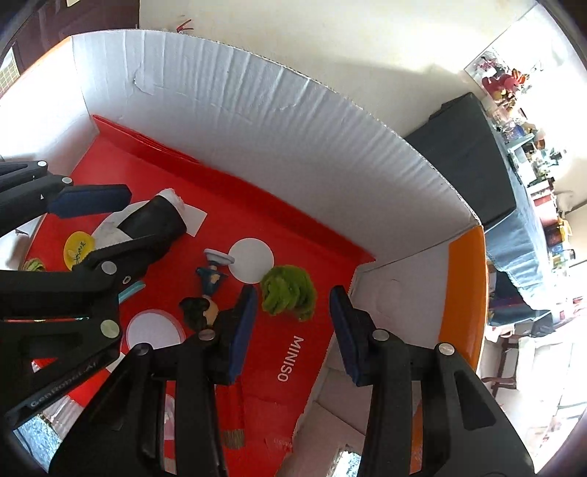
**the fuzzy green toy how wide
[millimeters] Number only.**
35

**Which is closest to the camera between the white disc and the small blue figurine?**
small blue figurine

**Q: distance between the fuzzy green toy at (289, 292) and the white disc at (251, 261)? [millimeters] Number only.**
37

